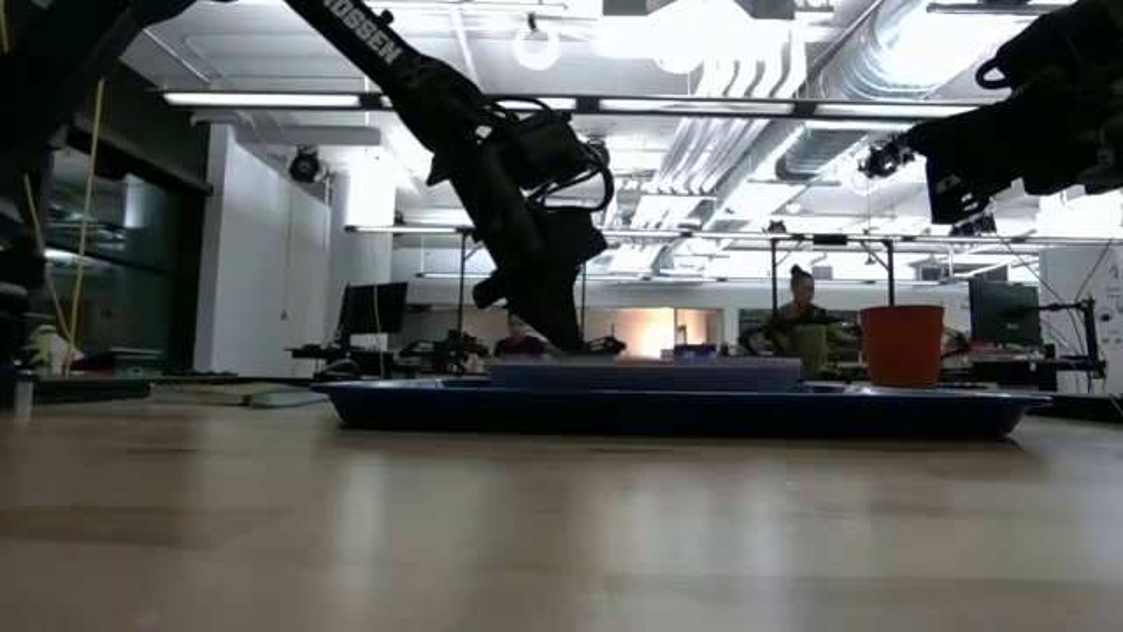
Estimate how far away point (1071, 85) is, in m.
0.354
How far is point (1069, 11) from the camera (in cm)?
35.4
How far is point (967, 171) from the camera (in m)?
0.366
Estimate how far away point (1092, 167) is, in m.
0.342
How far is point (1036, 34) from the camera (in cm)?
37.1
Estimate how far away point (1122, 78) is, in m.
0.315
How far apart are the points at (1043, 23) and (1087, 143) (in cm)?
9.4
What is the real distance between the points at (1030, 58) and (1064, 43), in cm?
2.3
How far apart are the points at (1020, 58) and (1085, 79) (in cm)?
5.1
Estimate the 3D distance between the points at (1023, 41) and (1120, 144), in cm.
9.2
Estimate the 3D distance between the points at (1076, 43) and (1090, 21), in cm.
1.2
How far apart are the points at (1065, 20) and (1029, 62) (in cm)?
3.1
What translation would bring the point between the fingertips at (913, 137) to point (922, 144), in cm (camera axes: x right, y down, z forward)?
0.2, 0.6, -0.5
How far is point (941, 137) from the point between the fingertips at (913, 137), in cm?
1.5
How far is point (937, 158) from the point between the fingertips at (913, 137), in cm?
2.2
